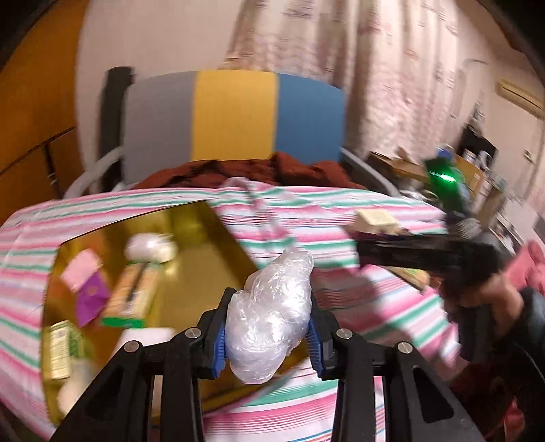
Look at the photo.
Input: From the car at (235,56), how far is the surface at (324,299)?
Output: I don't see any car in this image.
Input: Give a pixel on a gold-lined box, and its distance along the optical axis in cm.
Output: (204,238), 33.2 centimeters
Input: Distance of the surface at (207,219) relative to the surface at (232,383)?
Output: roughly 25.3 centimeters
